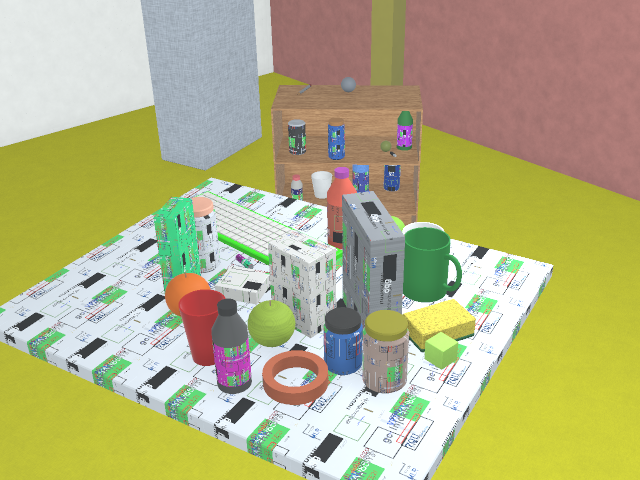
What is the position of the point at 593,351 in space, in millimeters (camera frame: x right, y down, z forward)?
(905, 369, 2495)

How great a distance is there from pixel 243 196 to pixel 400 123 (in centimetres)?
119.2

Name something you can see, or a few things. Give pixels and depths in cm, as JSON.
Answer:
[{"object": "sponge", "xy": [439, 322], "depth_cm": 129.9}]

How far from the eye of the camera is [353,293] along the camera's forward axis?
4.397ft

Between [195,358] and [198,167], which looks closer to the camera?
[195,358]

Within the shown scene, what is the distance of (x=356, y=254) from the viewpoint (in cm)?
128.0

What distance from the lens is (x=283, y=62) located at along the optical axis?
506.3 cm

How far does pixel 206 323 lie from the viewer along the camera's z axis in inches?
47.83

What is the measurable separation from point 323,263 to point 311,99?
1.618 metres

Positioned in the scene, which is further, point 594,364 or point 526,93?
point 526,93

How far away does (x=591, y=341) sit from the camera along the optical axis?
254.1 cm

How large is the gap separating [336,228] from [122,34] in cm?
322.8

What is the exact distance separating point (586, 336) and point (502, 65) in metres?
1.669

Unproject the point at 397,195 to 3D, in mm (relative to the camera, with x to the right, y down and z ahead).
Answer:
(312, -179, 3035)

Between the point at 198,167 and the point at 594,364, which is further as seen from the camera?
the point at 198,167

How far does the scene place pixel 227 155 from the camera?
3.923m

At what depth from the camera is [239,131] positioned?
156.08 inches

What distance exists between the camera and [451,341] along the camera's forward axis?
4.109 ft
